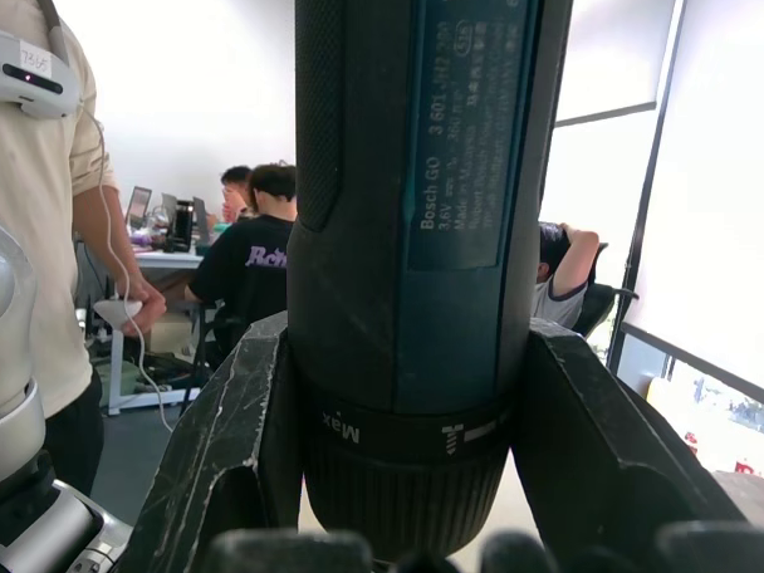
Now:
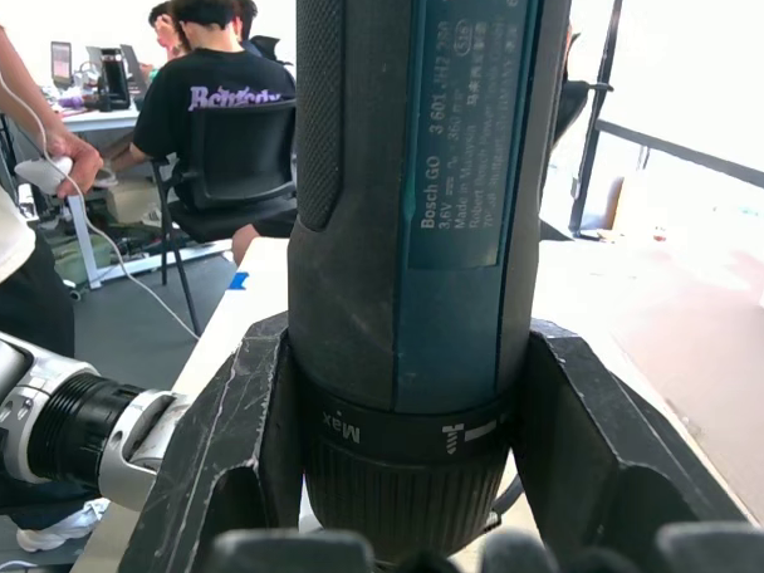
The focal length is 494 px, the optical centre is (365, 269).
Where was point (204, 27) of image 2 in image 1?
[273, 197]
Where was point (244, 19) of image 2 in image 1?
hidden
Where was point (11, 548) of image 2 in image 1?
out of view
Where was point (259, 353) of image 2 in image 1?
on the gripper
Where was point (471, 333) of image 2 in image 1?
on the gripper
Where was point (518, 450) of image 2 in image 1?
on the gripper
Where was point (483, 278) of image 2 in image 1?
on the gripper
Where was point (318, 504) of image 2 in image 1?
on the gripper
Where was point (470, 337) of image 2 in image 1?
on the gripper
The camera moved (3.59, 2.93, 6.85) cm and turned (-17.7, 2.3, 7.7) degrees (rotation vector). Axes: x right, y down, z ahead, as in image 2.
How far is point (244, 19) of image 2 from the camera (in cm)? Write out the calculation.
Same point in image 1: hidden, so can't triangulate
Estimated depth ≈ 152.2 cm
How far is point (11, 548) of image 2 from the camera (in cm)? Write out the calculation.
Same point in image 1: out of view, so can't triangulate
Estimated depth ≈ 102.5 cm
